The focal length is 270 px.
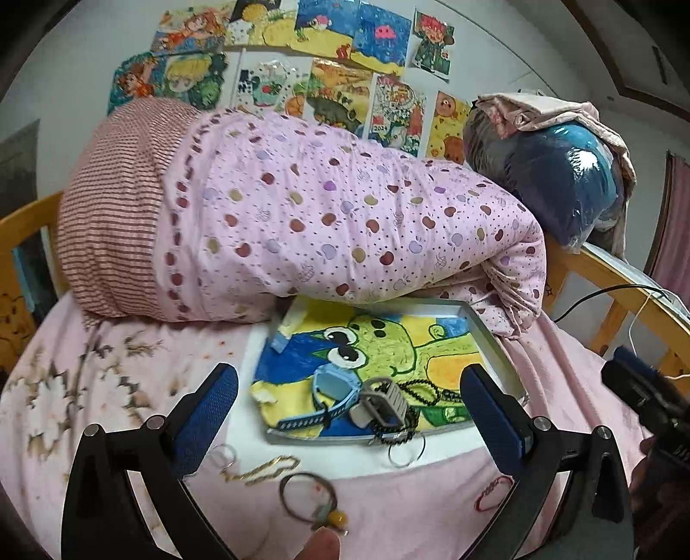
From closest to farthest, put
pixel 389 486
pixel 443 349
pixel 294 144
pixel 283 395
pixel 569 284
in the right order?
pixel 389 486 < pixel 283 395 < pixel 294 144 < pixel 443 349 < pixel 569 284

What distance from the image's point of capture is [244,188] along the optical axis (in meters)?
0.321

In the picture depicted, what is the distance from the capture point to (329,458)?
236 millimetres

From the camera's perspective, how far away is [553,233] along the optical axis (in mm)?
437

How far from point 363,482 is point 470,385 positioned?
0.198m

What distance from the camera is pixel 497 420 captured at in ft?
0.233

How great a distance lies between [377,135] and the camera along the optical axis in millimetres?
962

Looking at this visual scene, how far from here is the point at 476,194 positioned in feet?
1.265

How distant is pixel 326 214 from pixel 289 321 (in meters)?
0.169

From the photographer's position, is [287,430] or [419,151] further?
[419,151]

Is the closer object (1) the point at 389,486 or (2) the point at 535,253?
(1) the point at 389,486

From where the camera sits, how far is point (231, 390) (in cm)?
10.2

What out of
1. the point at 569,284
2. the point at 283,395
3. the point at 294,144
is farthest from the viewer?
the point at 569,284

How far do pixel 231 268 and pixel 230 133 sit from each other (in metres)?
0.234

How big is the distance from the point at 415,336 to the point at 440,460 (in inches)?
8.47

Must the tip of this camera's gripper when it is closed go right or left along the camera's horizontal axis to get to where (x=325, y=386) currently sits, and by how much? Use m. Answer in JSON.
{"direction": "left", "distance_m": 0.023}

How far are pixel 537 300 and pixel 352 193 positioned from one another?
40.2cm

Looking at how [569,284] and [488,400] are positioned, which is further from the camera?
[569,284]

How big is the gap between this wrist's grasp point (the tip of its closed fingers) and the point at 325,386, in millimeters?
166

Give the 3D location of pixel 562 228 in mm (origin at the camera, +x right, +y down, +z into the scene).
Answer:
(448, -128, 404)

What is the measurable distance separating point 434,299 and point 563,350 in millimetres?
294

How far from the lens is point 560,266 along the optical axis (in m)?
0.470

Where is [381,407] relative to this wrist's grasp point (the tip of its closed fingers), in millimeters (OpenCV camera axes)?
(37, 88, 127)

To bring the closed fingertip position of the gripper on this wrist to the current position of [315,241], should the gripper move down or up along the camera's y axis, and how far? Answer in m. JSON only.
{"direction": "up", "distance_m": 0.096}

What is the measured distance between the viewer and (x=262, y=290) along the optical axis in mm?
325

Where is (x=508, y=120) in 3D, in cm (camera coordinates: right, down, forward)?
(39.3, -41.3, 45.2)

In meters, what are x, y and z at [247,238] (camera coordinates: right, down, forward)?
(-0.118, -0.063, 0.297)
